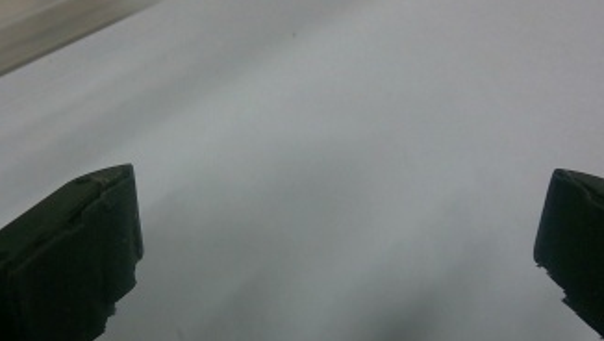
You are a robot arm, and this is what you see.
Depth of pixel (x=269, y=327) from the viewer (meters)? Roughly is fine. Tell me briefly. Maybe 0.12m.
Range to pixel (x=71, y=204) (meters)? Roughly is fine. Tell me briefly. 0.07m, roughly.
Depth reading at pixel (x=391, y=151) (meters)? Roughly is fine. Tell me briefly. 0.15m or so.
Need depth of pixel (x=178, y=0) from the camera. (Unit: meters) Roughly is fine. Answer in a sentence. It's roughly 0.20m from the lens.
